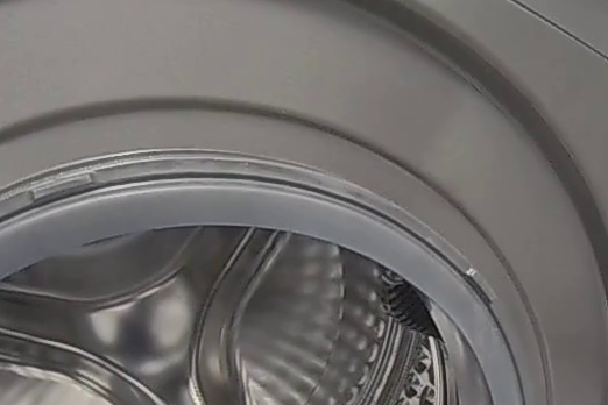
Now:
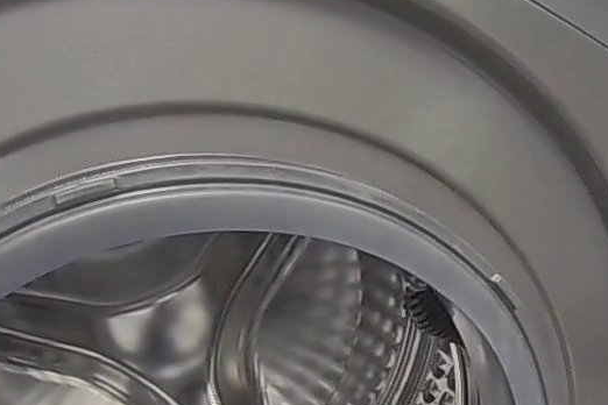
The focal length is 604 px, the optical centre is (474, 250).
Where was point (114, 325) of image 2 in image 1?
[96, 320]
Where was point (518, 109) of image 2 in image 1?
[495, 105]
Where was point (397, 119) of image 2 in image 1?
[374, 114]
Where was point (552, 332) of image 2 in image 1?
[529, 325]
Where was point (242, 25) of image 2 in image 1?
[220, 21]
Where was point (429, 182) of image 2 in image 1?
[405, 176]
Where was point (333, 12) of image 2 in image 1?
[310, 8]
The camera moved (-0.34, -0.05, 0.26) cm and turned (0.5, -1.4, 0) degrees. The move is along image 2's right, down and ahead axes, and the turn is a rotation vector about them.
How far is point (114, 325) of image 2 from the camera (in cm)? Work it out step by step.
In image 1: (96, 320)
Lens distortion: too large to triangulate
Depth by eye ≈ 43.1 cm
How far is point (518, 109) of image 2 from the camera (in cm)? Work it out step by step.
In image 1: (495, 105)
Lens distortion: small
With the camera's turn undone = (495, 105) rotated by (-0.5, 1.4, 0) degrees = (510, 110)
Disparity in x = 510 - 518 = -8 px, too small to triangulate
Depth by eye ≈ 24.1 cm
